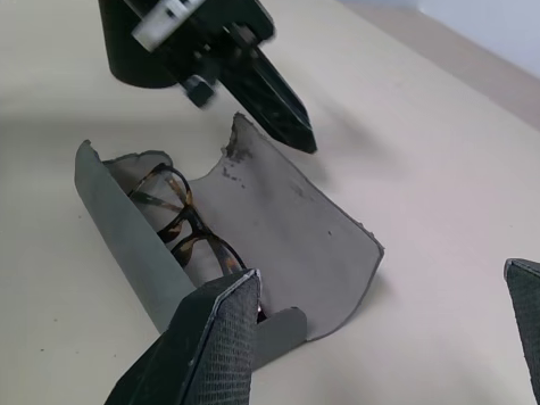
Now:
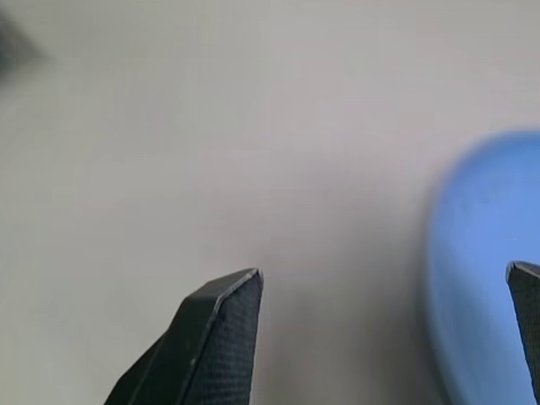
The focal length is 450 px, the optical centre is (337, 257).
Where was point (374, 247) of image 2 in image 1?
out of view
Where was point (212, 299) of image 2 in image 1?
on the gripper
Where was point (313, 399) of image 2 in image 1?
out of view
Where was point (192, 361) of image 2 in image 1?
on the gripper
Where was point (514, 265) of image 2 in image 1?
on the gripper
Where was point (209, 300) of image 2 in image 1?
on the gripper
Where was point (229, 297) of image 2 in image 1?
on the gripper
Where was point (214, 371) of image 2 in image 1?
on the gripper
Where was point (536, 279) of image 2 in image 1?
on the gripper
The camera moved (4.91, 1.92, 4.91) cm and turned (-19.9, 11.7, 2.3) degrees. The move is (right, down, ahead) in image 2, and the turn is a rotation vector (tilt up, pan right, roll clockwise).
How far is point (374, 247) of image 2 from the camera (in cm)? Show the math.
Match in image 1: out of view, so can't triangulate
Depth ≈ 16.8 cm
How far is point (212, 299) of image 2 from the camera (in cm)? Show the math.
Match in image 1: it moves with the camera, so can't triangulate
Depth ≈ 7.6 cm
